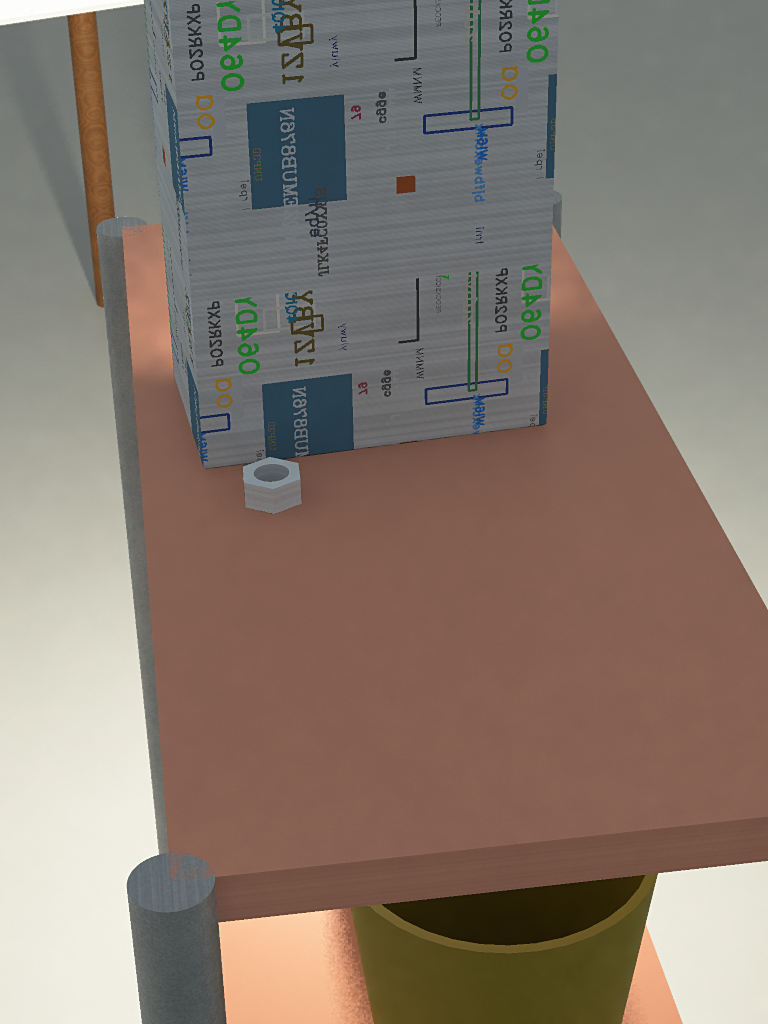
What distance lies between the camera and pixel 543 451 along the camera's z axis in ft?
1.921

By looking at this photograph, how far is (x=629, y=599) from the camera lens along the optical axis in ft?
1.696

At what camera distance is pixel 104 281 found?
744mm

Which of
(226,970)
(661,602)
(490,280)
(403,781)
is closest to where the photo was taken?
(403,781)

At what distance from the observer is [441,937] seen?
0.521 metres

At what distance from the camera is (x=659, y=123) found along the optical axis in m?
2.485

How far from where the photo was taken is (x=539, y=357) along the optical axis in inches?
23.07

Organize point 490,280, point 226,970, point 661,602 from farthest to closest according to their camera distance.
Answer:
point 226,970 → point 490,280 → point 661,602

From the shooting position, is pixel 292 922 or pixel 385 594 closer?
pixel 385 594

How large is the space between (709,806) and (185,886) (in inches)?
4.71

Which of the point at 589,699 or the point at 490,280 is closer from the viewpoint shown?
the point at 589,699

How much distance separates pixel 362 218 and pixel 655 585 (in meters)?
0.132

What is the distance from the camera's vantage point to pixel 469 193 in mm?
554

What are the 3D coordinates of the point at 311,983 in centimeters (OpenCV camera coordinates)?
(-2.5, 16.0, 66.1)

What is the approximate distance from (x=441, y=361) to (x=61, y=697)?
36.85 inches

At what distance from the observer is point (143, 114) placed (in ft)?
8.352

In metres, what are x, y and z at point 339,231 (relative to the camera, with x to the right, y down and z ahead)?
(-0.013, -0.079, 0.550)

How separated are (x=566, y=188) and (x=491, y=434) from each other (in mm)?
1755

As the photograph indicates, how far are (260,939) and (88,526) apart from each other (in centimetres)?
102.0

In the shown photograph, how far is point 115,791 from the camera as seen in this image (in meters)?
1.365

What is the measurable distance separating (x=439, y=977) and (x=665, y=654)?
11.1 centimetres

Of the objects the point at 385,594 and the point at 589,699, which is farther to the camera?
the point at 385,594

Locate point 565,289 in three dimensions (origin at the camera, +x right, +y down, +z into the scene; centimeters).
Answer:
(6.4, -7.8, 68.4)
